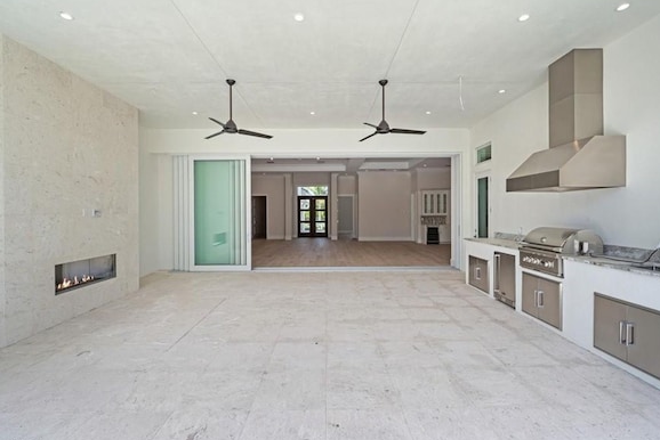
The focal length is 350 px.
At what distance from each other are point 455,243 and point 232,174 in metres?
5.36

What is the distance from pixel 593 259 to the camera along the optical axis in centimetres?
352

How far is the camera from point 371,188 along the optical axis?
1530 cm

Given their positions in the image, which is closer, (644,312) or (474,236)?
(644,312)

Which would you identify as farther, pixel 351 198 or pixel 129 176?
pixel 351 198

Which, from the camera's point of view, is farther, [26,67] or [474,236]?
[474,236]

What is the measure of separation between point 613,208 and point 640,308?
4.64ft

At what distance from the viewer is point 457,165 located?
26.4 ft

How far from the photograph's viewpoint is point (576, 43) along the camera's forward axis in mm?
3837

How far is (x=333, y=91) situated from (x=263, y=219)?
12248 millimetres

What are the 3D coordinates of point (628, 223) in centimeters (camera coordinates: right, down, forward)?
(305, 4, 361)

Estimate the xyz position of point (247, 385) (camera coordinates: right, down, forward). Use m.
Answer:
(-0.64, 1.29, 2.74)

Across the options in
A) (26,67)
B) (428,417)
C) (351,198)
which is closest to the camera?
(428,417)

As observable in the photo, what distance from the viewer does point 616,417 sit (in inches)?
91.8

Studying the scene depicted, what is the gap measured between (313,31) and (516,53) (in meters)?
2.40

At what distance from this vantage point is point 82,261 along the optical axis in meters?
4.85

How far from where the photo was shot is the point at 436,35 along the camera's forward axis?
3.65 meters

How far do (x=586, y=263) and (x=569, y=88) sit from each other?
2.07m

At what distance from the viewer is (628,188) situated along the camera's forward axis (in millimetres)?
3610

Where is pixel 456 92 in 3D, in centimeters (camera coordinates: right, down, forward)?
(195, -197, 541)

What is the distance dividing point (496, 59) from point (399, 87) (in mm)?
1354

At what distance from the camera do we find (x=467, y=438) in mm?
2115

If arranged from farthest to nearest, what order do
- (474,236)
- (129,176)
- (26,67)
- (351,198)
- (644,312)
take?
1. (351,198)
2. (474,236)
3. (129,176)
4. (26,67)
5. (644,312)
